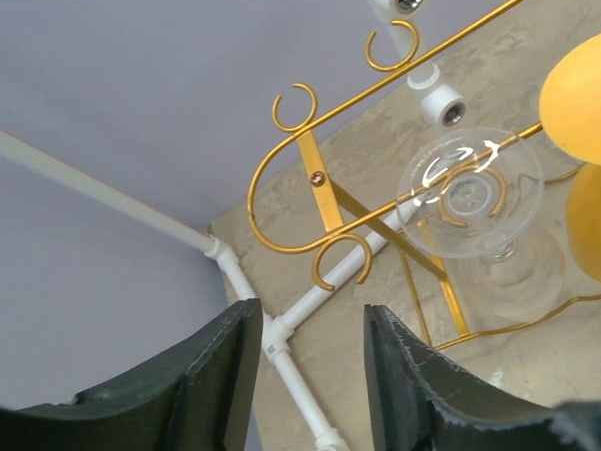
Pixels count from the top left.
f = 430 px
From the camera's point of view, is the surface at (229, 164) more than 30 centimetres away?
yes
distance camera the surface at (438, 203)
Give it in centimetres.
20.7 centimetres
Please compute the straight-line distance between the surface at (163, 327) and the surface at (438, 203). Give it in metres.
0.501 metres
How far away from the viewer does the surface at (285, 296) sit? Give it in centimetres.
65.5 centimetres
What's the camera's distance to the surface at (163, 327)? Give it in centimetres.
60.9 centimetres
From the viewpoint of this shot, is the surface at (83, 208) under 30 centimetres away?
no
